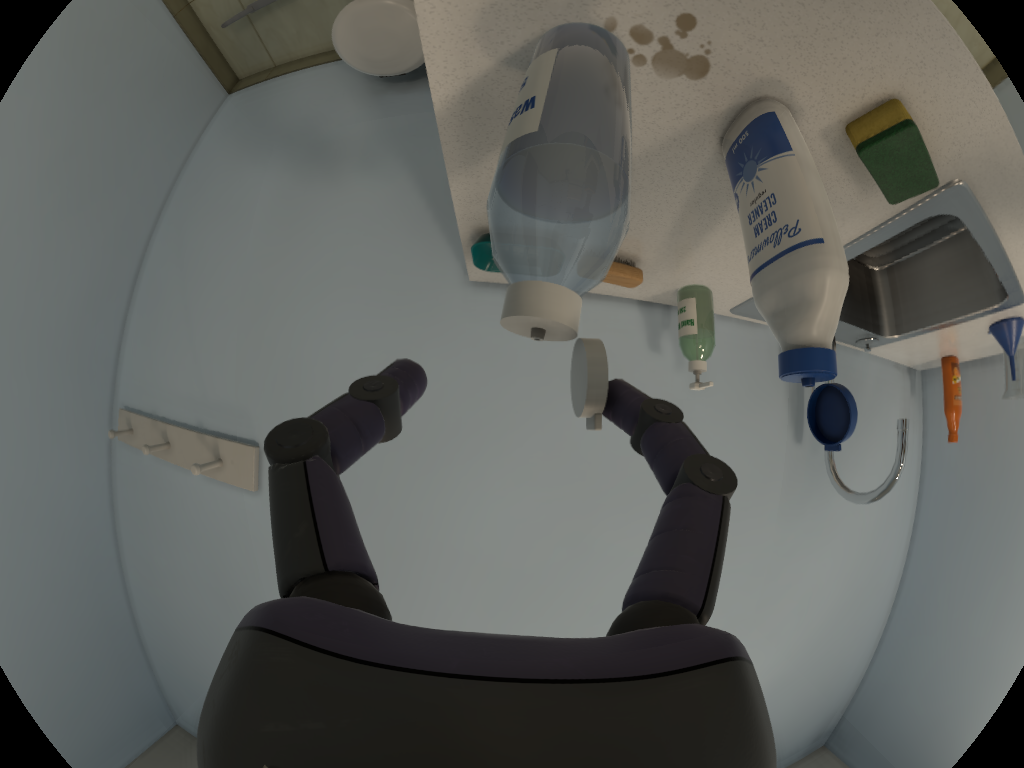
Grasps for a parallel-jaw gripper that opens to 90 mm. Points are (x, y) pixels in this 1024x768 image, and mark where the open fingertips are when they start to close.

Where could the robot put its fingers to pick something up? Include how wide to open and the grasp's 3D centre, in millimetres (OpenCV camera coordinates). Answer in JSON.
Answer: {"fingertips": [[857, 165], [926, 131]], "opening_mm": 86, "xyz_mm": [316, -196, 115]}

